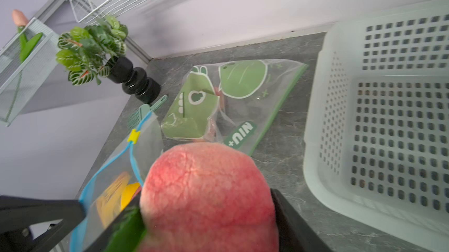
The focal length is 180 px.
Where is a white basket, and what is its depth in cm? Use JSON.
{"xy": [380, 166], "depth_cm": 25.1}
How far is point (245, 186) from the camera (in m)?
0.072
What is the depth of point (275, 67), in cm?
34.7
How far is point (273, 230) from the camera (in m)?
0.071
